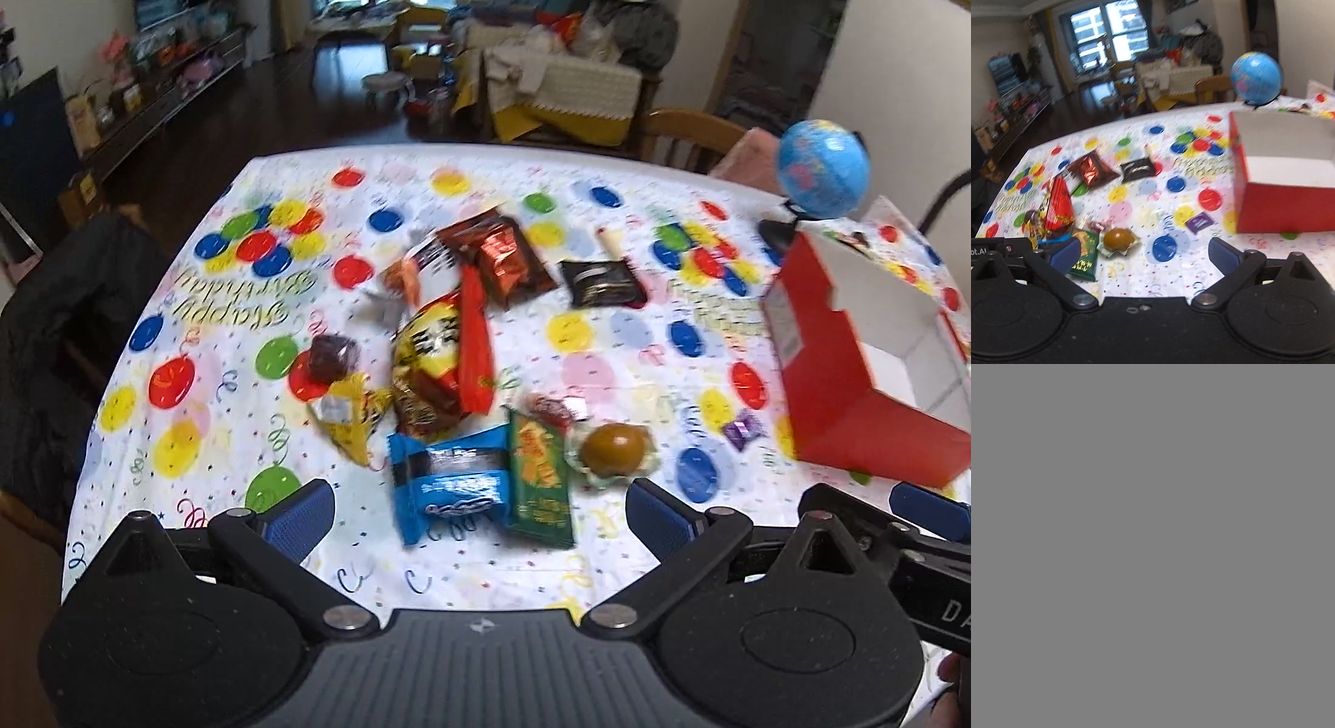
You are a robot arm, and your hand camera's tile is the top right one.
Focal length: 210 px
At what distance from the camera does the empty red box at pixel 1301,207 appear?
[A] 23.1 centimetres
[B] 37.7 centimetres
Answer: A
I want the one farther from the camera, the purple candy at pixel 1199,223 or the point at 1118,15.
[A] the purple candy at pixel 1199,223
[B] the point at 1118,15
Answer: B
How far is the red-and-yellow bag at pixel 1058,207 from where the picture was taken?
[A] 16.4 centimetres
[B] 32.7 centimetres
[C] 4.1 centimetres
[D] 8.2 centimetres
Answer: B
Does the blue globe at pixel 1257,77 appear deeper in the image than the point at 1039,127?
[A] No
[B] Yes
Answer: A
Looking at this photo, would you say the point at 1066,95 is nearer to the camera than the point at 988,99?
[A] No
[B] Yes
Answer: A
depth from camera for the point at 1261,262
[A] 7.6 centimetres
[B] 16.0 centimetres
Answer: A
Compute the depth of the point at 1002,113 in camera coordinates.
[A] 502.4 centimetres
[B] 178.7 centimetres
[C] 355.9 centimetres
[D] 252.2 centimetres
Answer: D
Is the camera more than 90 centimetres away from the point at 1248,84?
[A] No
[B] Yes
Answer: A
